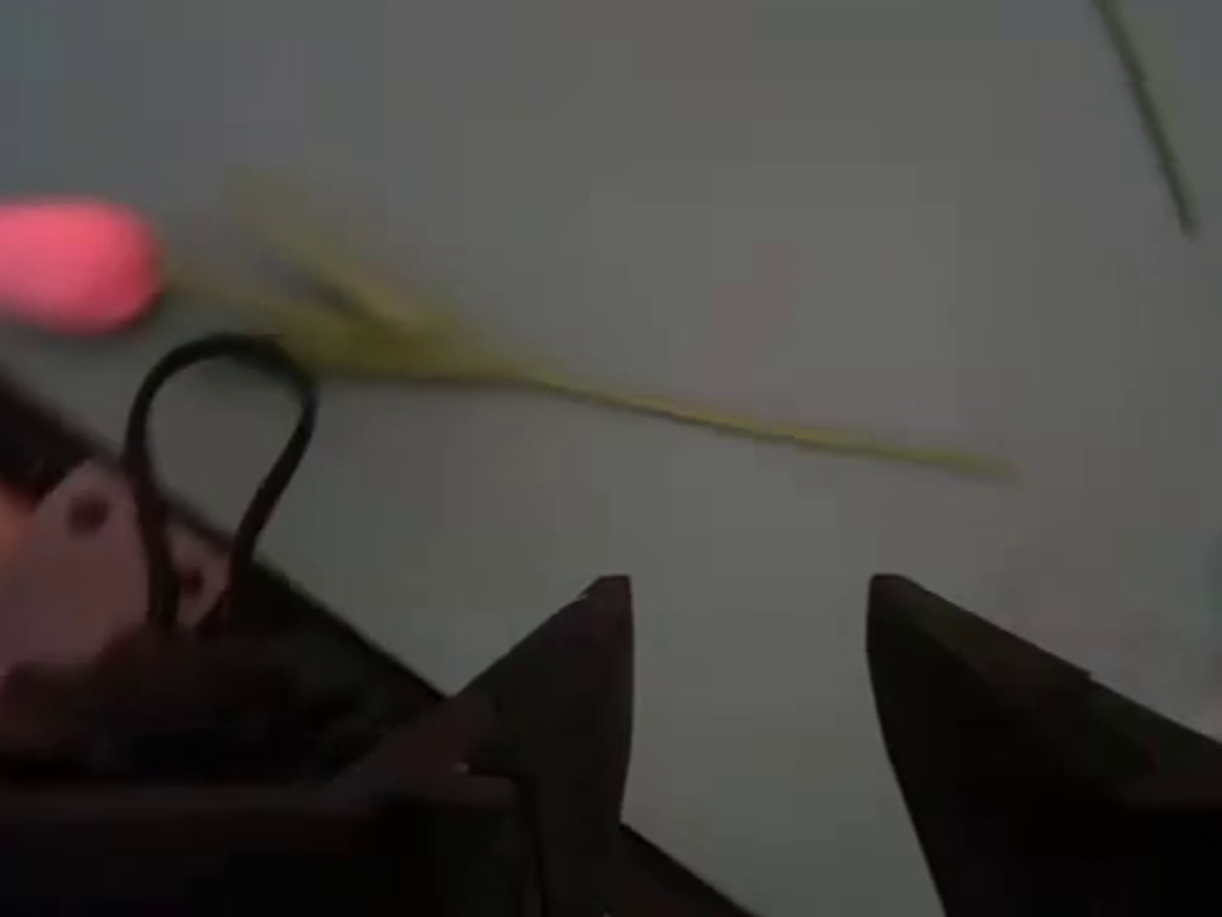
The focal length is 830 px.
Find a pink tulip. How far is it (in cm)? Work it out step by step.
Pixel: (49, 263)
Opposite edges: (48, 197), (48, 329)
Size in the image = 329 - 197 = 132 px
Actual size ~ 3.6 cm
Distance = focal length * actual size / size in the image = 830 * 3.6 / 132 = 22.6 cm
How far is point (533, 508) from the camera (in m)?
0.273
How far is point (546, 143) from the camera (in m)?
0.270
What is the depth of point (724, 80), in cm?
28.4
